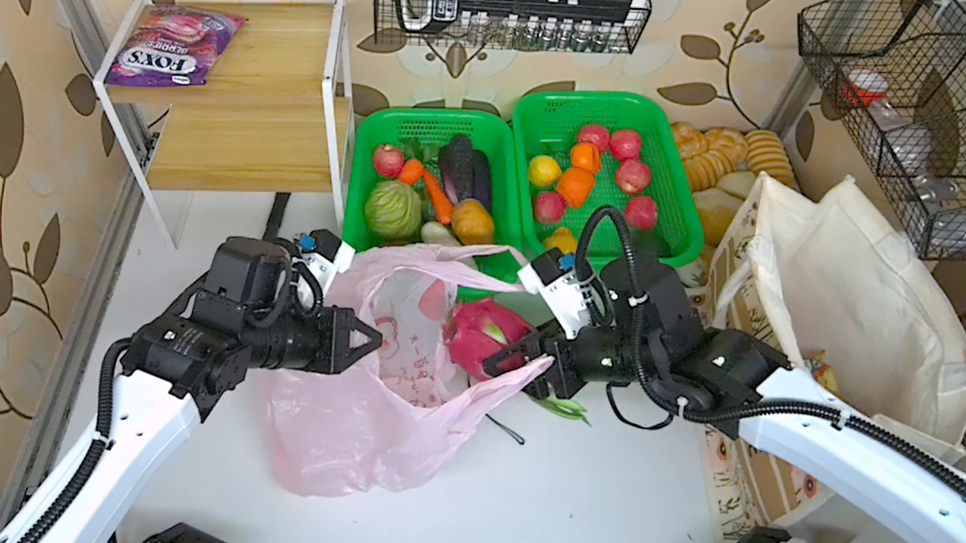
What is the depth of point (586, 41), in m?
0.892
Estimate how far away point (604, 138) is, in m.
1.167
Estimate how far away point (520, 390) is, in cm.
67.8
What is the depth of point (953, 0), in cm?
79.7
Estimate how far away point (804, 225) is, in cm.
77.6
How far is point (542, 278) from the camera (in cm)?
69.3
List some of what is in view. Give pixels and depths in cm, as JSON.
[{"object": "red apple", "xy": [625, 145], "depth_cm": 115.3}, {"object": "dark purple eggplant", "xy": [464, 171], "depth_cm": 109.5}, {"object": "red capped plastic bottle", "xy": [870, 86], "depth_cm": 81.7}, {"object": "tray of bread rolls", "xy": [721, 166], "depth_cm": 112.4}, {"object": "red apple", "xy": [598, 135], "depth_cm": 116.7}, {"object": "orange carrot", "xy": [411, 171], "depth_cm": 113.9}]
